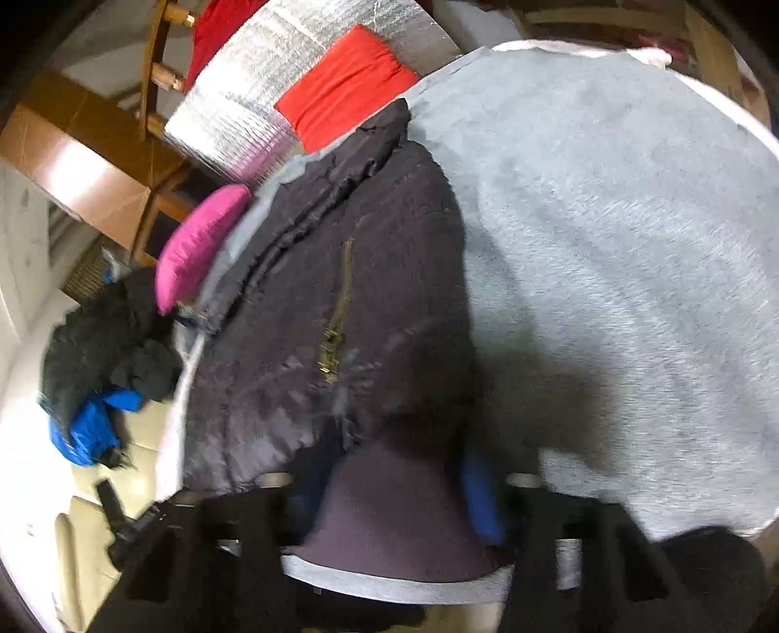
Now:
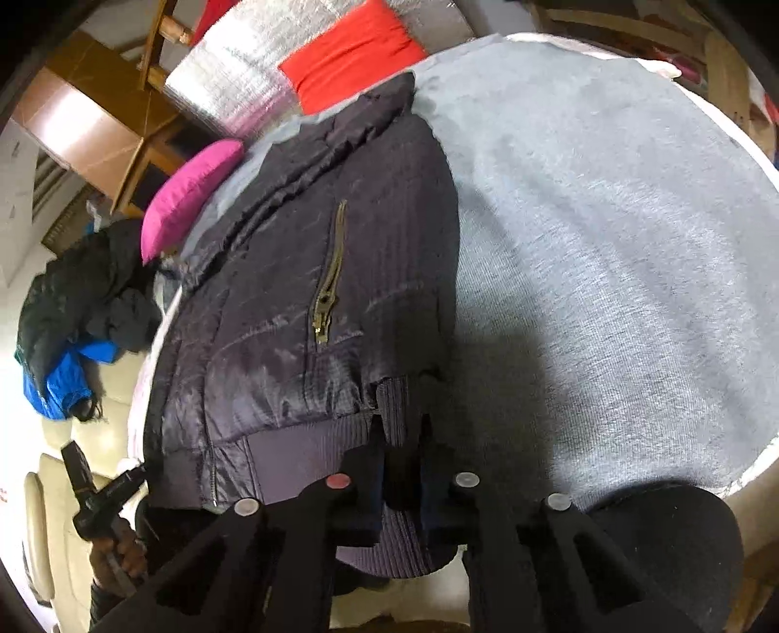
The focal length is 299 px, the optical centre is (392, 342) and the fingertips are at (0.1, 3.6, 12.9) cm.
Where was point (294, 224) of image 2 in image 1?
[304, 265]
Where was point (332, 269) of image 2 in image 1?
[339, 308]
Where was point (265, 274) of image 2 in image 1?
[279, 316]
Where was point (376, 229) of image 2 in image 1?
[385, 265]
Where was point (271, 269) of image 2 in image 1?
[285, 311]
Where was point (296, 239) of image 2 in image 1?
[307, 279]
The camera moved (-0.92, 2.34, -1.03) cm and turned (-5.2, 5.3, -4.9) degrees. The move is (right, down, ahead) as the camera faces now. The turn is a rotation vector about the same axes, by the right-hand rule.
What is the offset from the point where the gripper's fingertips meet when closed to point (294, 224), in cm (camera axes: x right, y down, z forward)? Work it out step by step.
In image 1: (304, 265)
Lens distortion: too large to triangulate
Depth by eye ~ 26.6 cm
Right of the camera ~ -9.6 cm
Down from the camera ~ -11.5 cm
From the fingertips = (right, down, depth) - fingertips = (-9.6, -11.5, 26.6) - (0.1, 3.6, 12.9) = (-9.7, -15.1, 13.7) cm
If I closed now, would that point be between the fingertips? no
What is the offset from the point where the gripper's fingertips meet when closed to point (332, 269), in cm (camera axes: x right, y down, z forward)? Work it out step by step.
In image 1: (339, 308)
Lens distortion: too large to triangulate
Depth by eye ~ 18.9 cm
Right of the camera ~ -4.0 cm
Down from the camera ~ -4.7 cm
From the fingertips = (right, down, depth) - fingertips = (-4.0, -4.7, 18.9) - (0.1, 3.6, 12.9) = (-4.1, -8.3, 6.0) cm
If I closed now, would that point be between the fingertips? no
